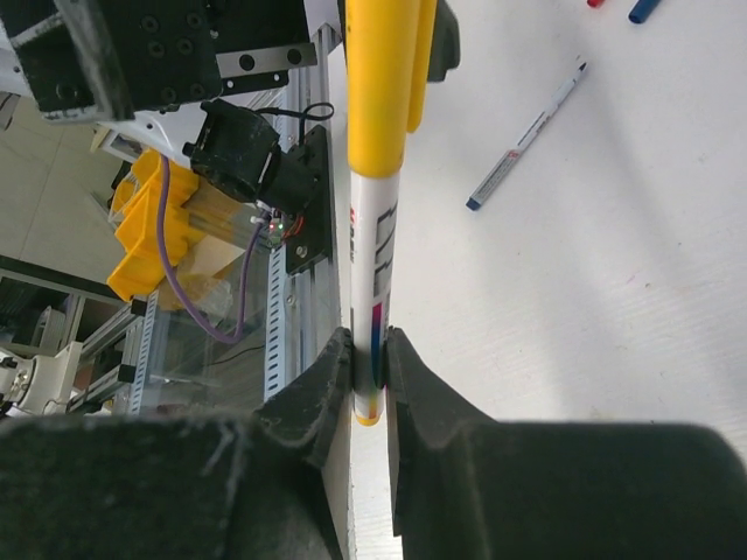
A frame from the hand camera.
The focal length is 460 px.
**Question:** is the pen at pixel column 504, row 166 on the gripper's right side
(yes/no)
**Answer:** Yes.

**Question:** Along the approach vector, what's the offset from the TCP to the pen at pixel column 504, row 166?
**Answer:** 0.216 m from the fingertips.

